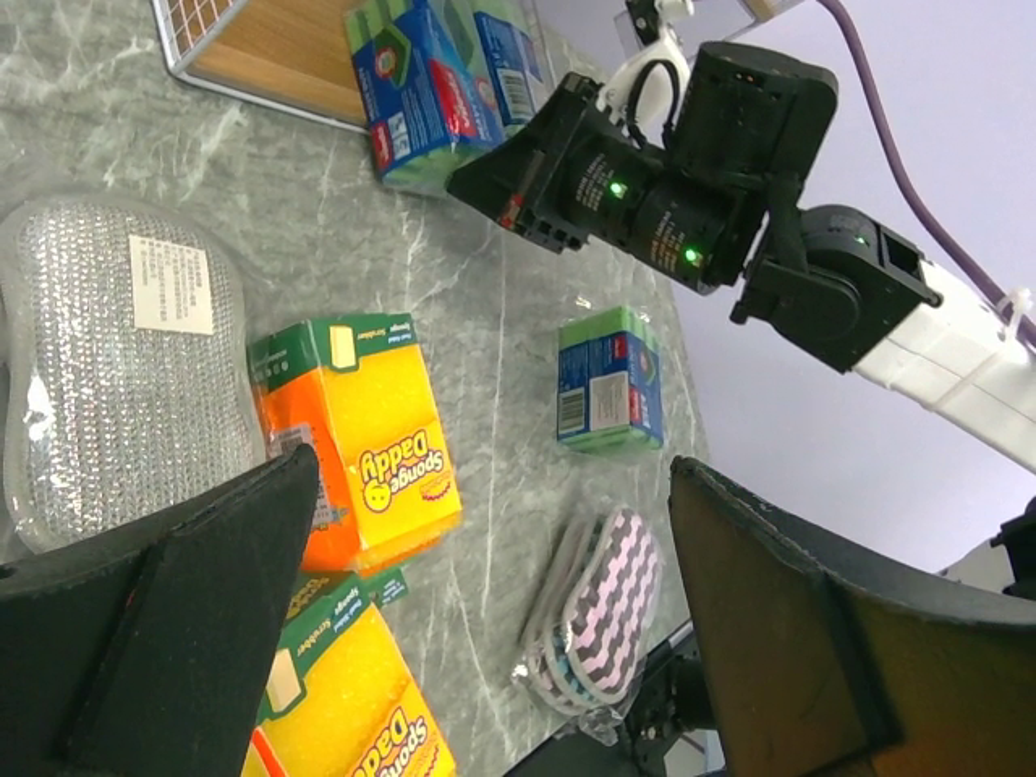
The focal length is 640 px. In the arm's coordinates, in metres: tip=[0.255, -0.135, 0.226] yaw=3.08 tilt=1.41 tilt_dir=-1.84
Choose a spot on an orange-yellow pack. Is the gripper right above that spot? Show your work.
Orange-yellow pack: pixel (343, 387)
Spot straight below the gripper: (115, 559)
Error right in the picture ≈ 0.056 m
Error up in the picture ≈ 0.084 m
Picture right, in the arm's axes = (cos(yaw), sin(yaw)) = (cos(3.08), sin(3.08)) = (-0.998, 0.062)
Picture up, in the arm's axes = (-sin(yaw), cos(yaw)) = (-0.062, -0.998)
Move = error right × picture right + error up × picture up = 0.056 × (-0.998, 0.062) + 0.084 × (-0.062, -0.998) = (-0.061, -0.080) m
Target = tip + move = (0.255, -0.135) + (-0.061, -0.080) = (0.194, -0.215) m
Distance to move = √((-0.061)² + (-0.080)²) = 0.101 m
Lined up (within 0.02 m)? 0.101 ≥ 0.02, so no
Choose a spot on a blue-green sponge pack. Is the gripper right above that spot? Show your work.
Blue-green sponge pack: pixel (609, 363)
Spot straight below the gripper: (115, 559)
Error right in the picture ≈ 0.330 m
Error up in the picture ≈ 0.212 m
Picture right, in the arm's axes = (cos(yaw), sin(yaw)) = (cos(3.08), sin(3.08)) = (-0.998, 0.062)
Picture up, in the arm's axes = (-sin(yaw), cos(yaw)) = (-0.062, -0.998)
Move = error right × picture right + error up × picture up = 0.330 × (-0.998, 0.062) + 0.212 × (-0.062, -0.998) = (-0.342, -0.191) m
Target = tip + move = (0.255, -0.135) + (-0.342, -0.191) = (-0.087, -0.326) m
Distance to move = √((-0.342)² + (-0.191)²) = 0.392 m
Lined up (within 0.02 m)? 0.392 ≥ 0.02, so no
